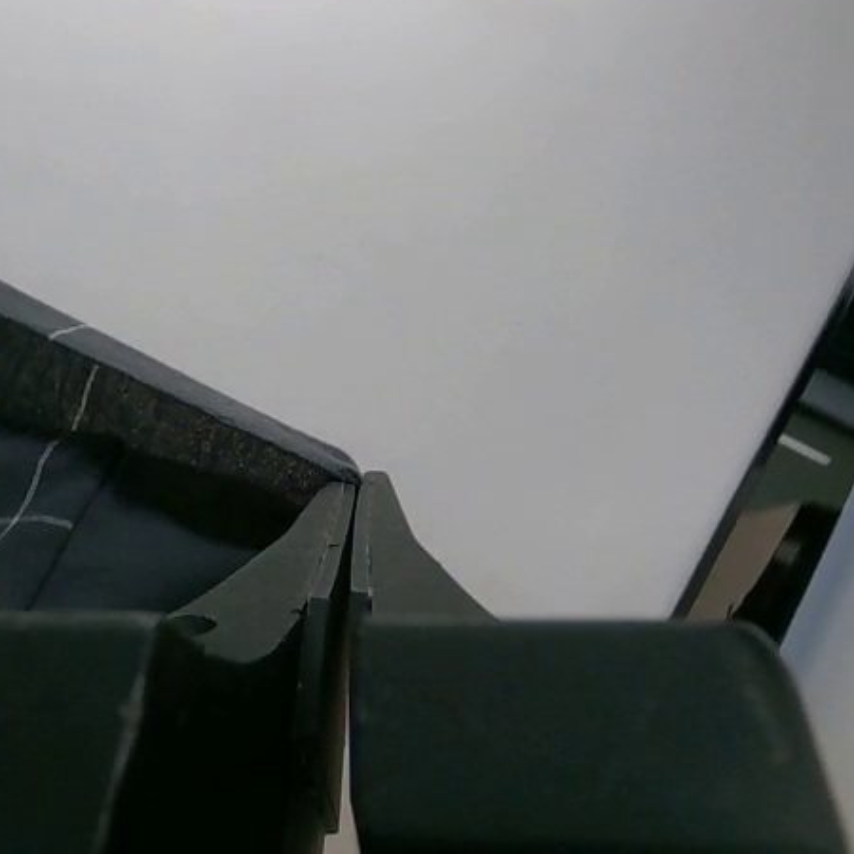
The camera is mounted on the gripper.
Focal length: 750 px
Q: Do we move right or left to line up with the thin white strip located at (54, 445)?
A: Left, as far as I can tell.
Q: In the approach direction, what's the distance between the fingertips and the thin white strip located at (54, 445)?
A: 0.034 m.
